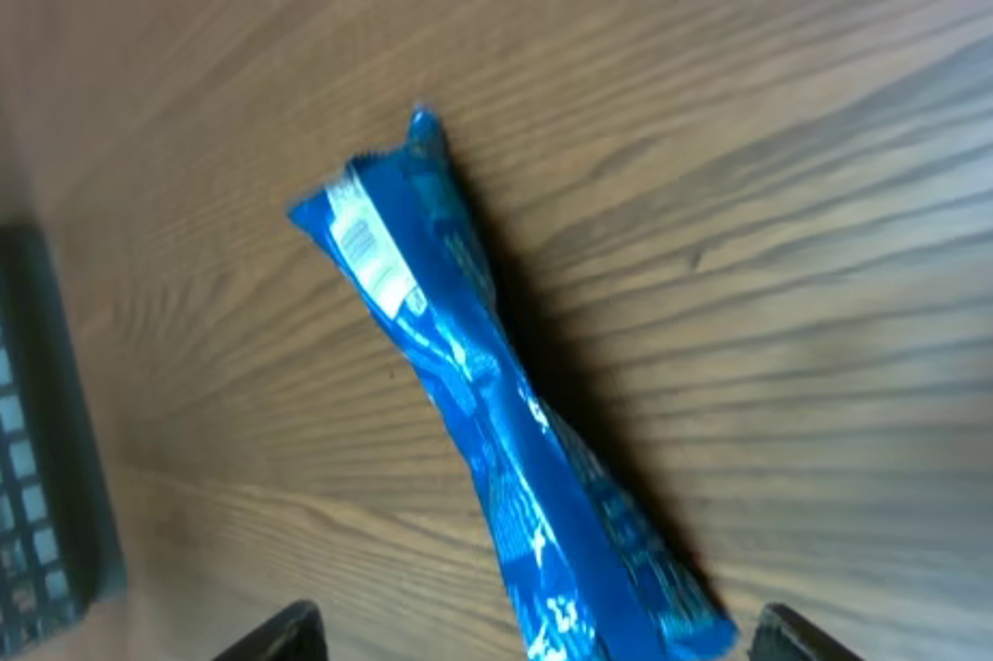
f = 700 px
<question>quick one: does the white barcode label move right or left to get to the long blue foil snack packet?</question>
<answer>Right</answer>
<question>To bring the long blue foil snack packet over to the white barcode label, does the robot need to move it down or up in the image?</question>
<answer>Up</answer>
